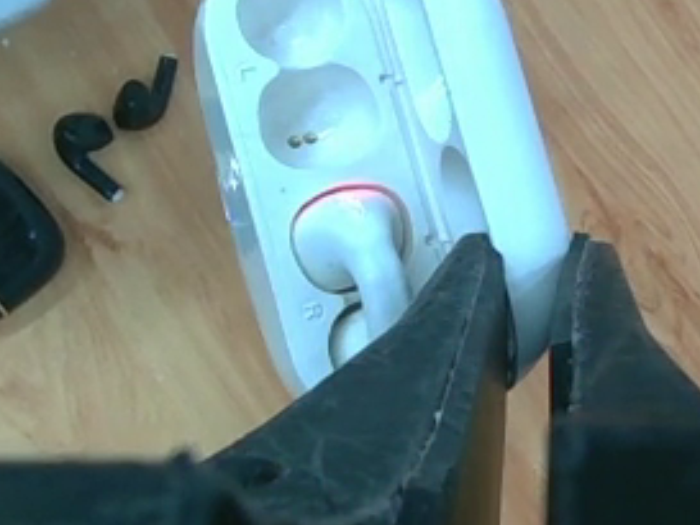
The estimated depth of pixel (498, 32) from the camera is 14 centimeters.
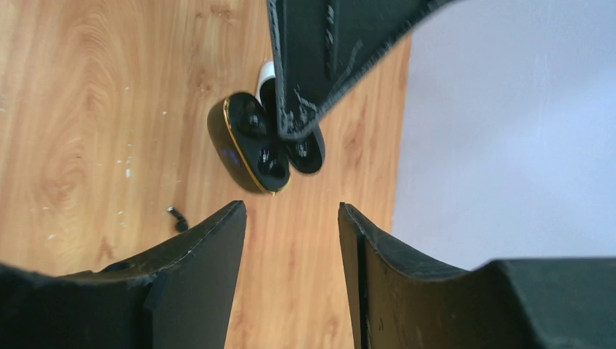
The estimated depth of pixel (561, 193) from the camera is 45 centimeters.
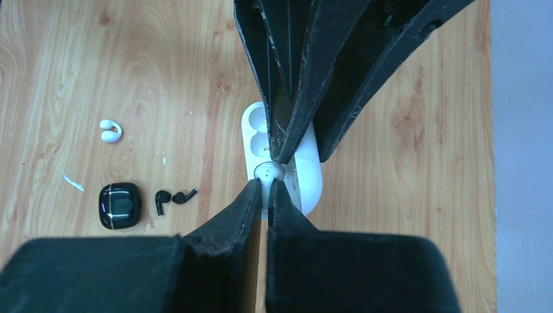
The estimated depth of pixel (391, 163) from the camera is 41 centimeters.
